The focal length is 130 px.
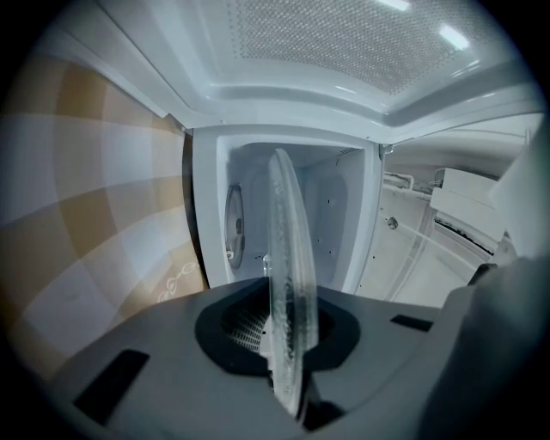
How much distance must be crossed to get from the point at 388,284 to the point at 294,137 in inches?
144.12

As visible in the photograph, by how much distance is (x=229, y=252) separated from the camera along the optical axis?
0.172 meters

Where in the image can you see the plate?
(283, 250)

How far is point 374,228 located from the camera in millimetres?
160

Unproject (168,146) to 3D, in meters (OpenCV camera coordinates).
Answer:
(-0.098, -0.066, 0.091)

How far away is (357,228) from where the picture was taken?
0.520 ft

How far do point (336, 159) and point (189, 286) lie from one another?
28.2cm

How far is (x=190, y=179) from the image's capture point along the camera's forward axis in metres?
0.132

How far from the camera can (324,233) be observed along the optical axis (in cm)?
29.7

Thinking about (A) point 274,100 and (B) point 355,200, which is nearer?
(A) point 274,100

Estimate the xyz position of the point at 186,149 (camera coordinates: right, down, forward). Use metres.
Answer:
(-0.098, -0.077, 0.118)

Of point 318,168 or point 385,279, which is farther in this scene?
point 385,279

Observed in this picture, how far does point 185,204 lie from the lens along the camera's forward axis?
0.126 meters

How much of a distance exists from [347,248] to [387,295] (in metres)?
3.597

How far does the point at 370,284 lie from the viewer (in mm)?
2755

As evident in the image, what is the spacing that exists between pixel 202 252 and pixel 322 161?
263 millimetres

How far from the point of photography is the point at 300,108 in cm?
8.7

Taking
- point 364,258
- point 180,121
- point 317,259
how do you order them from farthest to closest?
point 317,259 → point 364,258 → point 180,121
